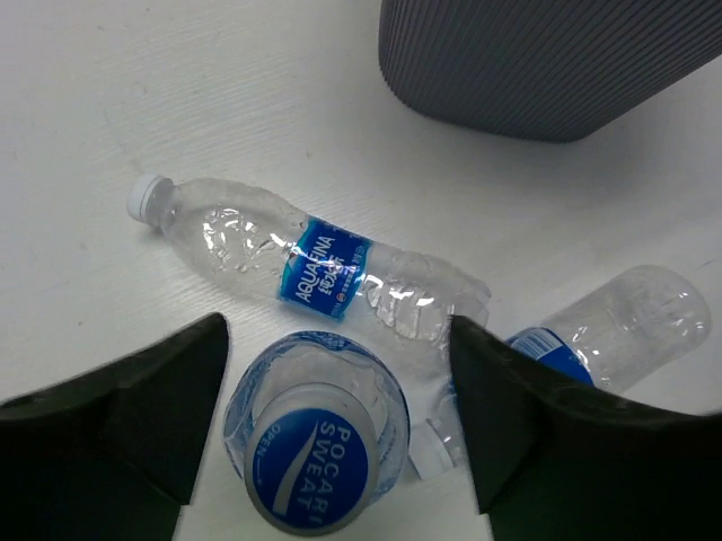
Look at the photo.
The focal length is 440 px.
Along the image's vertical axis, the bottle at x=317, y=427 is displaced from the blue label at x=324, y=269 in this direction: down.
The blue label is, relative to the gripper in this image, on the left.
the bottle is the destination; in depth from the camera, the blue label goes closer
